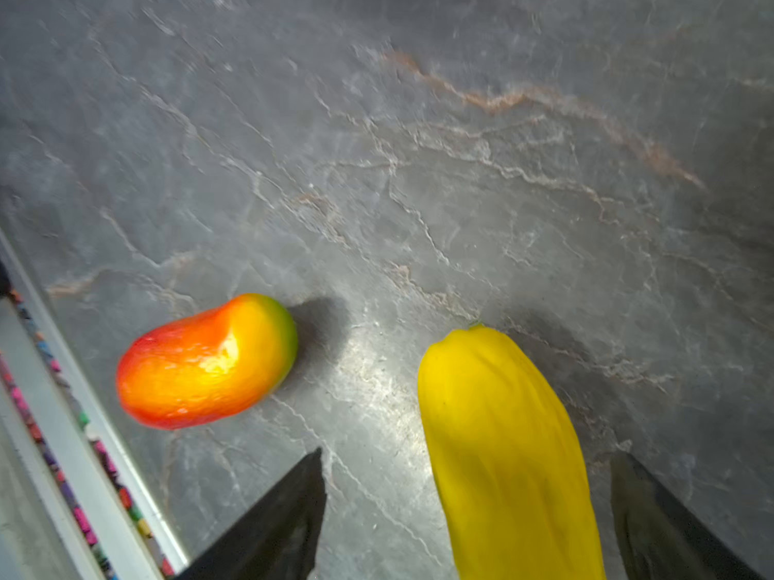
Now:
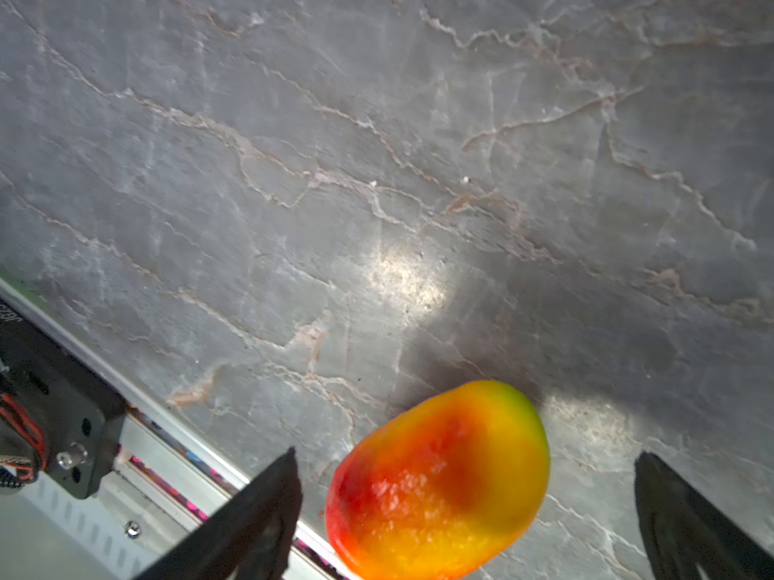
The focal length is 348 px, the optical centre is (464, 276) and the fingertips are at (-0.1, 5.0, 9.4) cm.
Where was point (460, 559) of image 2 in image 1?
[198, 393]
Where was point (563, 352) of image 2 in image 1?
[336, 306]
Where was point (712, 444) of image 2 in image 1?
[407, 389]
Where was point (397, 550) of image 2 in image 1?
[157, 377]
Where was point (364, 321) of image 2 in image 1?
[221, 258]
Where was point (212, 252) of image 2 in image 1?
[138, 187]
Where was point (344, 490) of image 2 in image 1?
[141, 338]
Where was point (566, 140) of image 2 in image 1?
[368, 179]
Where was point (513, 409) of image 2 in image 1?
[269, 312]
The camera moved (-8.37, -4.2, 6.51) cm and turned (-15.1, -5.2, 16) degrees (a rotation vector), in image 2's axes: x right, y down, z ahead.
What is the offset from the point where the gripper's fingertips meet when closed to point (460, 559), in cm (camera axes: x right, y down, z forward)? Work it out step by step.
In image 1: (198, 393)
Lens distortion: small
Without the rotation = (198, 393) rotated by (15.1, 5.2, -16) degrees = (285, 350)
Disparity in y = 350 - 559 = -209 px
Pixels from centre = 350 - 276 = 74 px
Depth = (focal length × move down - pixels from centre × move ahead) / disparity = (348 × (-4.2) - 74 × 6.51) / (-209) = (-1461.6 - 481.74) / (-209) = -1943.34 / (-209) = 9.3 cm
Right of the camera ≈ -0.1 cm
Down from the camera ≈ 7.1 cm
From the fingertips = (right, down, depth) - fingertips = (-0.1, 7.1, 9.3) - (-0.1, 5.0, 9.4) = (0.0, 2.1, -0.1) cm
Between the fingers? maybe
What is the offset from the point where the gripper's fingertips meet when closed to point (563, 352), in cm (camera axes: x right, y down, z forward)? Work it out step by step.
In image 1: (336, 306)
Lens distortion: small
Without the rotation = (336, 306) rotated by (15.1, 5.2, -16) degrees = (371, 244)
Disparity in x = 371 - 563 = -192 px
Pixels from centre = 371 - 464 = -93 px
Depth = (focal length × move right - pixels from centre × move ahead) / disparity = (348 × (-8.37) - (-93) × 6.51) / (-192) = (-2912.76 - (-605.43)) / (-192) = -2307.33 / (-192) = 12.0 cm
Right of the camera = (x - centre x) × depth / focal length = (563 - 464) × 12.0 / 348 = 3.4 cm
Down from the camera = (y - centre y) × depth / focal length = (352 - 276) × 12.0 / 348 = 2.6 cm
From the fingertips = (right, down, depth) - fingertips = (3.4, 2.6, 12.0) - (-0.1, 5.0, 9.4) = (3.5, -2.4, 2.6) cm
Between the fingers? no
